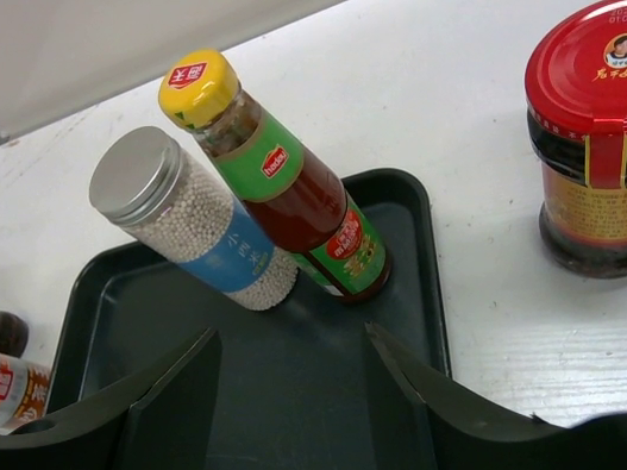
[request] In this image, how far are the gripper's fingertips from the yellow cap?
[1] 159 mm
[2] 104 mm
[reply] 2
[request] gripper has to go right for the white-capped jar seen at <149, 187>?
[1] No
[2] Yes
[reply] 1
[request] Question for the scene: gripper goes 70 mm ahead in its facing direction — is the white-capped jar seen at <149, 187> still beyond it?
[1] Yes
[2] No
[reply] 1
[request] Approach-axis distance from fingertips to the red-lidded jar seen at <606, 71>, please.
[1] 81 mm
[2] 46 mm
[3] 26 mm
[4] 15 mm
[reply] 1
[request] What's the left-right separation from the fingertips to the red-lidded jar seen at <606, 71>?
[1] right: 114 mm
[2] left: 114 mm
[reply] 1
